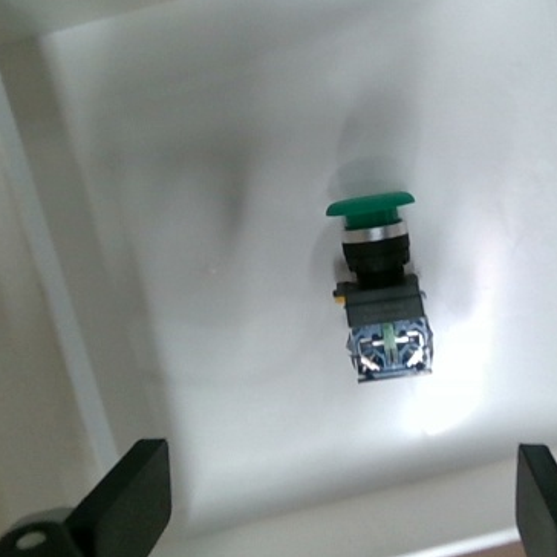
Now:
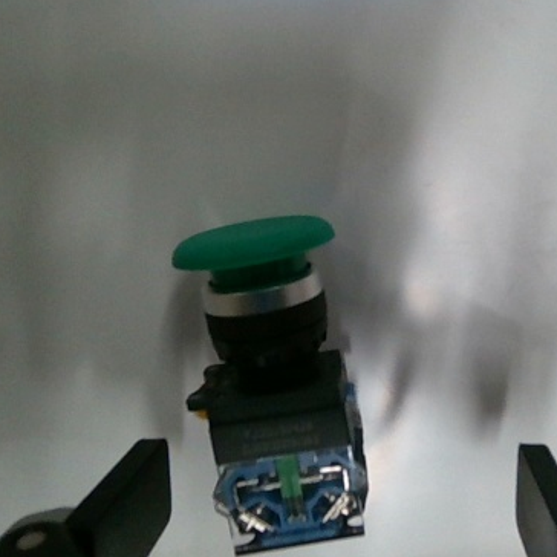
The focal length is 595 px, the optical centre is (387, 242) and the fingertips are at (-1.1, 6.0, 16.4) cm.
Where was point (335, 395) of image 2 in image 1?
[415, 290]
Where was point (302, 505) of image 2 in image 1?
[396, 354]
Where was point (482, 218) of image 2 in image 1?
[503, 195]
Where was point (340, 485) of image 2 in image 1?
[417, 343]
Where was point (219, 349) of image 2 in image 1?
[350, 263]
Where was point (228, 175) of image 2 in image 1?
[349, 169]
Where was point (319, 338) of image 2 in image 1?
[405, 259]
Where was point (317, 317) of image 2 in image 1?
[405, 246]
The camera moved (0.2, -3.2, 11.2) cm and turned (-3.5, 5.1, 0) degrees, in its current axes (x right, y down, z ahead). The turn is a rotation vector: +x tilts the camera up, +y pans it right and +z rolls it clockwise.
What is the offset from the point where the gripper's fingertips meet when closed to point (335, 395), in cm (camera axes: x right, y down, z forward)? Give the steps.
Same point in image 1: (415, 290)
Lens distortion: small
Without the rotation = (415, 290) rotated by (3.5, -5.1, 0) degrees = (362, 254)
Disparity in y = 254 - 395 = -141 px
Pixels from centre = 254 - 242 = 12 px
Depth = (focal length × move down - pixels from centre × move ahead) / disparity = (595 × (-3.2) - 12 × 11.2) / (-141) = (-1904 - 134.4) / (-141) = -2038.4 / (-141) = 14.5 cm
Right of the camera = (x - centre x) × depth / focal length = (335 - 387) × 14.5 / 595 = -1.3 cm
Down from the camera = (y - centre y) × depth / focal length = (395 - 242) × 14.5 / 595 = 3.7 cm
Offset = (right, down, depth) - fingertips = (-1.3, 3.7, 14.5) - (-1.1, 6.0, 16.4) = (-0.2, -2.3, -1.9) cm
Is that point where the fingertips would close? no
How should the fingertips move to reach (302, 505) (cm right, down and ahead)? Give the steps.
Same point in image 1: (396, 354)
Lens distortion: small
Without the rotation = (396, 354) rotated by (3.5, -5.1, 0) degrees = (343, 317)
Disparity in y = 317 - 505 = -188 px
Pixels from centre = 317 - 242 = 75 px
Depth = (focal length × move down - pixels from centre × move ahead) / disparity = (595 × (-3.2) - 75 × 11.2) / (-188) = (-1904 - 840) / (-188) = -2744 / (-188) = 14.6 cm
Right of the camera = (x - centre x) × depth / focal length = (302 - 387) × 14.6 / 595 = -2.1 cm
Down from the camera = (y - centre y) × depth / focal length = (505 - 242) × 14.6 / 595 = 6.5 cm
Offset = (right, down, depth) - fingertips = (-2.1, 6.5, 14.6) - (-1.1, 6.0, 16.4) = (-1.0, 0.5, -1.8) cm
Is that point where the fingertips would close? yes
